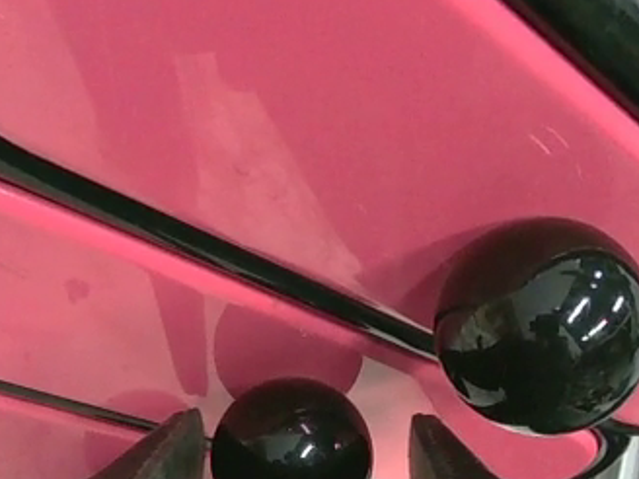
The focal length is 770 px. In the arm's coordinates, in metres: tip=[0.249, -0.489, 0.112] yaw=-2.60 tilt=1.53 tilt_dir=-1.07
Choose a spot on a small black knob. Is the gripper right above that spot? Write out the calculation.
Small black knob: at (291, 442)
Going straight down, the gripper lands at: (305, 431)
Error right in the picture ≈ -0.010 m
Error up in the picture ≈ -0.009 m
Picture right, in the arm's axes = (cos(yaw), sin(yaw)) = (cos(-2.60), sin(-2.60)) = (-0.857, -0.516)
Picture up, in the arm's axes = (-sin(yaw), cos(yaw)) = (0.516, -0.857)
Move = error right × picture right + error up × picture up = -0.010 × (-0.857, -0.516) + (-0.009) × (0.516, -0.857) = (0.004, 0.013) m
Target = tip + move = (0.249, -0.489) + (0.004, 0.013) = (0.253, -0.476) m
Length of the move = √(0.004² + 0.013²) = 0.014 m
Lined up (within 0.02 m)? 0.014 < 0.02, so yes
